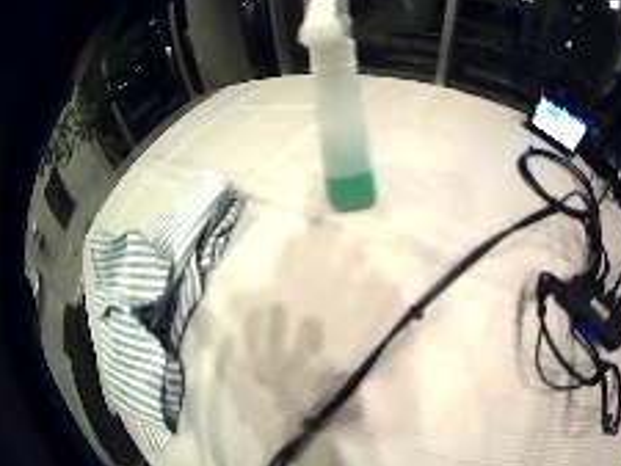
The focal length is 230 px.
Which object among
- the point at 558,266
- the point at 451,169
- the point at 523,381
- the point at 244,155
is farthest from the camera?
the point at 244,155

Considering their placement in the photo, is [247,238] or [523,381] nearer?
[523,381]

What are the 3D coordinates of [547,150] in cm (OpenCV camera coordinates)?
(38.8, -15.4, 21.4)

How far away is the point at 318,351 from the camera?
175mm

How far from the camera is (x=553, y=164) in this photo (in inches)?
8.30

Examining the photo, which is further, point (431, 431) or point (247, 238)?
point (247, 238)

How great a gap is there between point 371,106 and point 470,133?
0.200 meters

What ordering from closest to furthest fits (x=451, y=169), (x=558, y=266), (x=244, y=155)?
(x=558, y=266)
(x=451, y=169)
(x=244, y=155)

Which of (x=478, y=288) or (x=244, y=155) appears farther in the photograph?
(x=244, y=155)

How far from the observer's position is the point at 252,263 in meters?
0.246

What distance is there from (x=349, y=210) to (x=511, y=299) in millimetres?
197

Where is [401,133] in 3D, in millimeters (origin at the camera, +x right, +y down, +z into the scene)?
(135, -160, 315)

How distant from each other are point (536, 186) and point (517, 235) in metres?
0.103

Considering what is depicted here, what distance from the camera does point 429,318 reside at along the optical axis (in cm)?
16.4

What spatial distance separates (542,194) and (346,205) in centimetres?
26.9

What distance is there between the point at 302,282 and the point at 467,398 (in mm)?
181

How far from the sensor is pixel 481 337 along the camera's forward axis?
140 millimetres

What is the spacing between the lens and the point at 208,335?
8.25 inches

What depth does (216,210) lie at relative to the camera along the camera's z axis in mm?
261

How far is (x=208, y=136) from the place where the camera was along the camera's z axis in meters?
0.484

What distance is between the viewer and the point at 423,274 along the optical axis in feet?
0.613

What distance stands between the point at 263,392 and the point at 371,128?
0.384m

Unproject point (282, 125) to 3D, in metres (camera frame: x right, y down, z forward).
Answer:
(-0.064, -0.206, 0.413)
